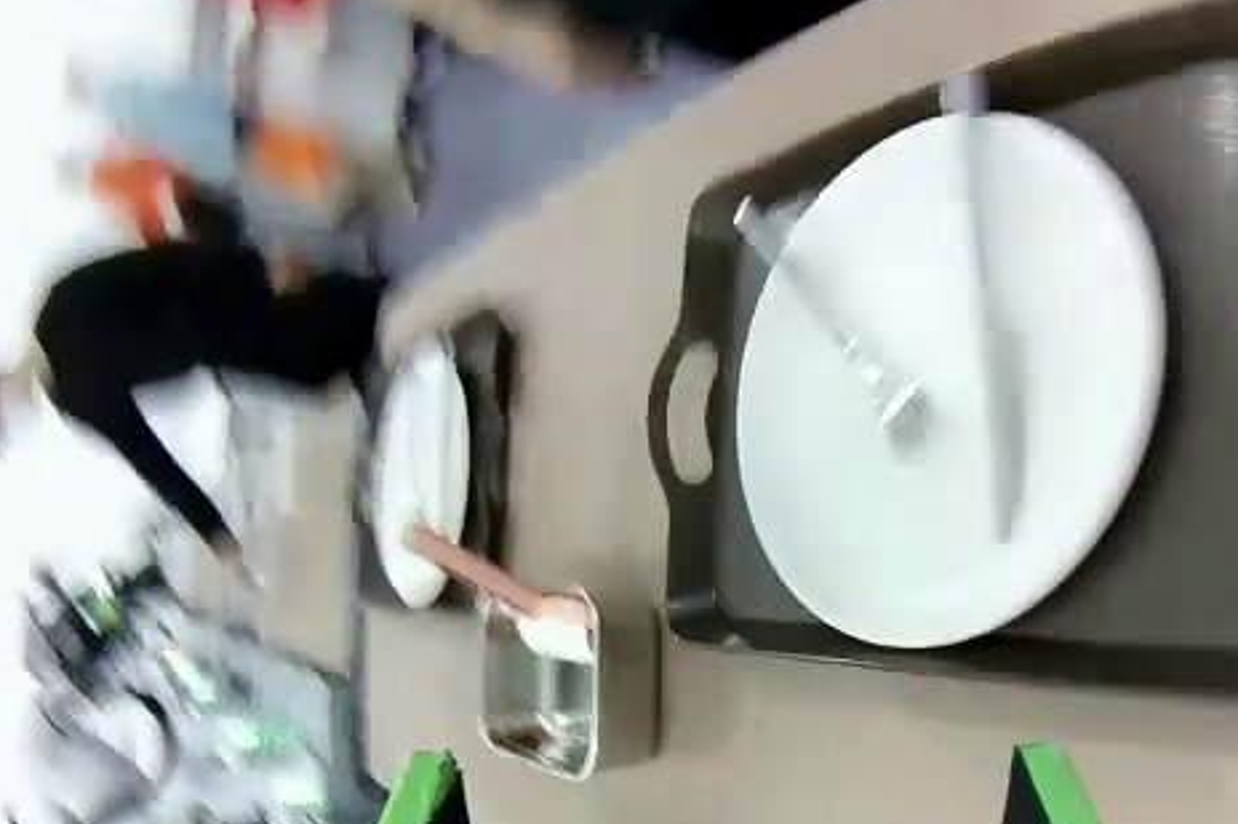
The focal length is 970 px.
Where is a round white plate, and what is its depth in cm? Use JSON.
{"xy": [876, 529], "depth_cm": 48.0}
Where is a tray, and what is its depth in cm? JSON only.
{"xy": [1196, 593], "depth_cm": 35.2}
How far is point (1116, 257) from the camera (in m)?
0.37
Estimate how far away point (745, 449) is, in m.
0.55
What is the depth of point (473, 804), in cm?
87.5
